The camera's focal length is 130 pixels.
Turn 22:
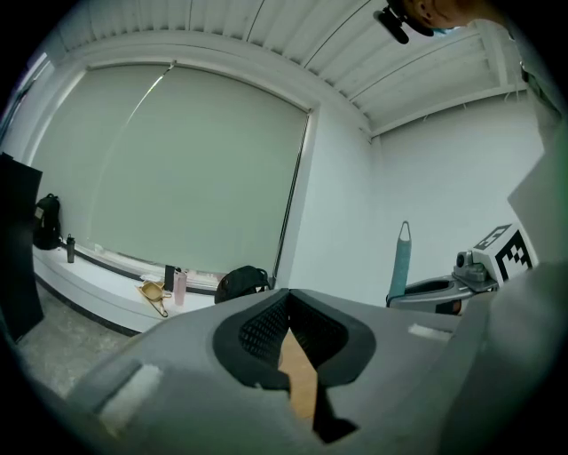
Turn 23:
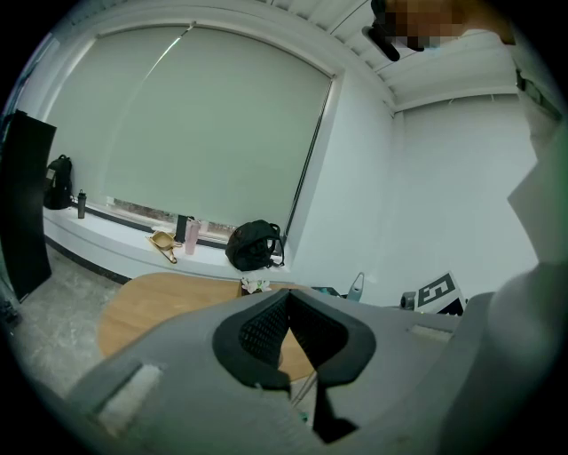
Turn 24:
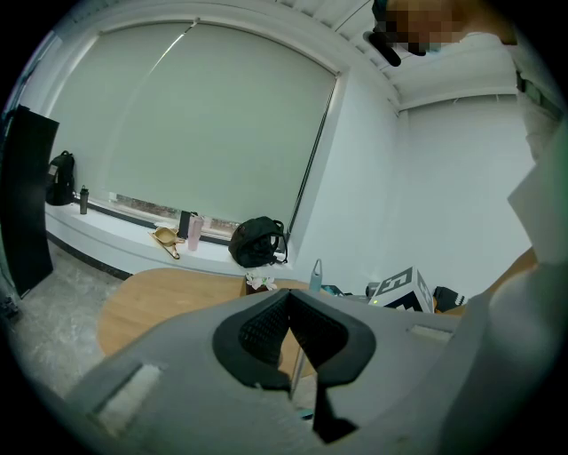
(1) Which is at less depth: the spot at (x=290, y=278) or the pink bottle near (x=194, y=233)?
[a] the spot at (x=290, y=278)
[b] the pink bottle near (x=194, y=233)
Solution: [b]
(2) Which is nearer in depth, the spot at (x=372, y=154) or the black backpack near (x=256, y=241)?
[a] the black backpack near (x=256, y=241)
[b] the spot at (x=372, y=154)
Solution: [a]
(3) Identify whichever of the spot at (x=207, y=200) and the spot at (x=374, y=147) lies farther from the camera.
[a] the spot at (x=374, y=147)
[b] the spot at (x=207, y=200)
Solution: [a]
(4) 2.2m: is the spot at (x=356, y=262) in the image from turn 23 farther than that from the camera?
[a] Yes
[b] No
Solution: [b]
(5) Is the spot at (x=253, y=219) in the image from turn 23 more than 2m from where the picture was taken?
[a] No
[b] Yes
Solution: [a]
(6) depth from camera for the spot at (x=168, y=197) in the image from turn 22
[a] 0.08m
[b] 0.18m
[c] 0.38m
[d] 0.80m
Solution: [d]
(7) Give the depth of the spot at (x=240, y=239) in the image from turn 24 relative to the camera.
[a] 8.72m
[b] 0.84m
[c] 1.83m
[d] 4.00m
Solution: [b]
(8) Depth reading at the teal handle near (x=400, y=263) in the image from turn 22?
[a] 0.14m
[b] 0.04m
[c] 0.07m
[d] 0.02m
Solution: [a]
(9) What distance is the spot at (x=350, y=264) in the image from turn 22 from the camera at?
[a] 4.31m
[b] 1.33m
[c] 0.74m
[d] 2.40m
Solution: [b]
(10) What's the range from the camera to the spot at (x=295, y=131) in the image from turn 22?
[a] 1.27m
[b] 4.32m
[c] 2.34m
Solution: [a]
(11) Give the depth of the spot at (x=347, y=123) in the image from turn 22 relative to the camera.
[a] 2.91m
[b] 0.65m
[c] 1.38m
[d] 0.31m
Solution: [c]
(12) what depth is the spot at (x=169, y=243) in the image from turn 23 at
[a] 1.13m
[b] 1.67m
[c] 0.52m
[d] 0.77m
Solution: [d]
